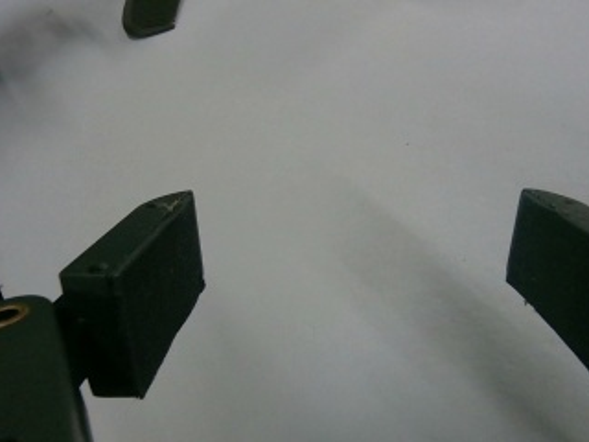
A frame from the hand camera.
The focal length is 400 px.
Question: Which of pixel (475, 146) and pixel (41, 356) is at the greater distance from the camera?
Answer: Pixel (475, 146)

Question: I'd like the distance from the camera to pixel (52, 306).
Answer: 2.8 inches

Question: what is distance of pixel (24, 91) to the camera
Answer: 13.0 inches

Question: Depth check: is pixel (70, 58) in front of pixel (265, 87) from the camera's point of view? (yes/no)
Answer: No

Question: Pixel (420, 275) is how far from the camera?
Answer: 5.5 inches

